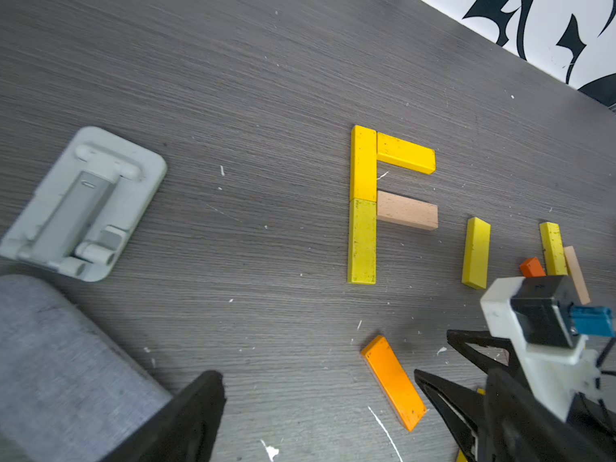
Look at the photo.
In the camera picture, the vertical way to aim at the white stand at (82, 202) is up.
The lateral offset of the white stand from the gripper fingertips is 19.9 centimetres left.
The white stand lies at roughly 20.3 centimetres from the camera.
